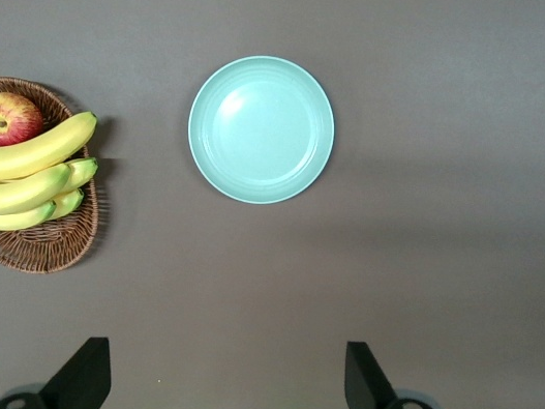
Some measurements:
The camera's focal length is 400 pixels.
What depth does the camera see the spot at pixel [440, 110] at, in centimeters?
About 57.1 centimeters
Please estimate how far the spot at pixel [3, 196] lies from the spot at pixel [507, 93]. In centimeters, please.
About 68.0 centimeters
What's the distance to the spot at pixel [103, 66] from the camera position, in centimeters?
About 54.6 centimeters
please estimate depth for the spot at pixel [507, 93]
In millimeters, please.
About 569 millimeters
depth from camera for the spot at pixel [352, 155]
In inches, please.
About 22.9 inches
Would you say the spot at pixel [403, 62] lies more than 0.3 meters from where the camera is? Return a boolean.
True
